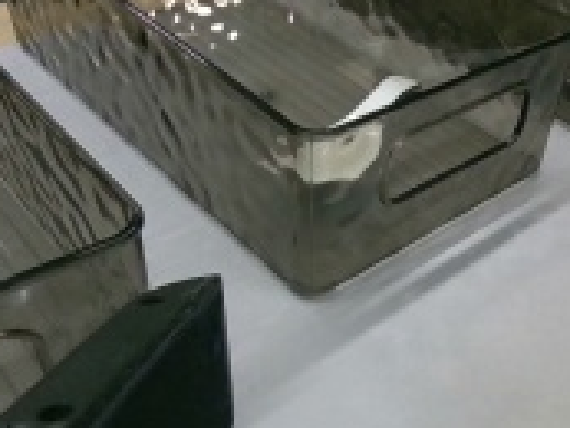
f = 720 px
* **point-to-point distance the point at 271,139–the point at 538,113 (cm):** 13.2
* **camera range to the point at 294,212 (cm):** 25.4
* **the point at 159,37 camera distance (cm):** 28.6
